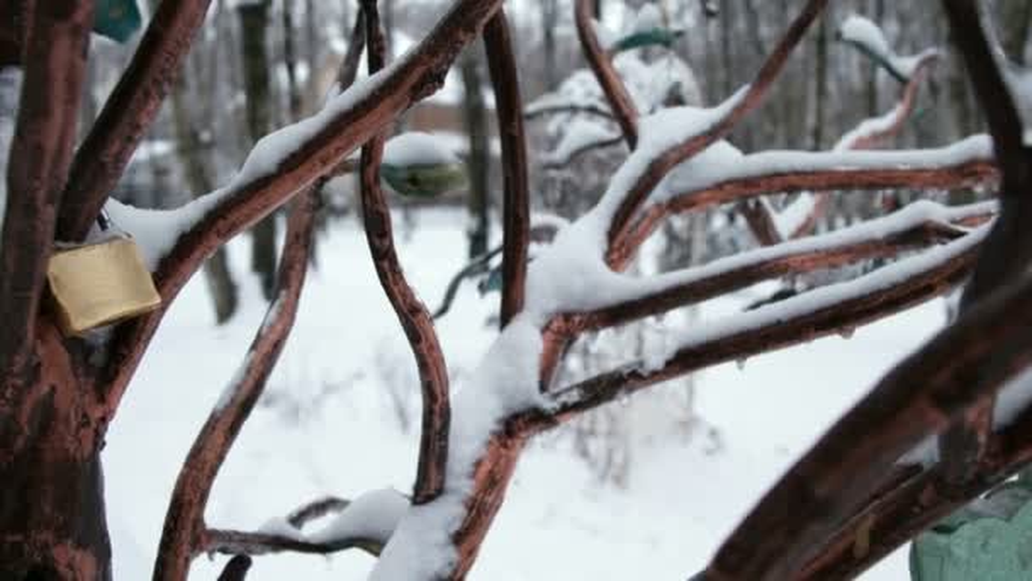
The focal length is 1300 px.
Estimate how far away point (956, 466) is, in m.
0.606
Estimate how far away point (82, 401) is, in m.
0.695
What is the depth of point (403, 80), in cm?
70.0
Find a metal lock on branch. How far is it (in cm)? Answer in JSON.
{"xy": [100, 282], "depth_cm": 66.4}
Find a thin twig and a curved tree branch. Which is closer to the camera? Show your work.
Thin twig: at (773, 267), depth: about 85.8 cm
Curved tree branch: at (771, 332), depth: about 76.8 cm
Depths: 76.8 < 85.8
Answer: curved tree branch
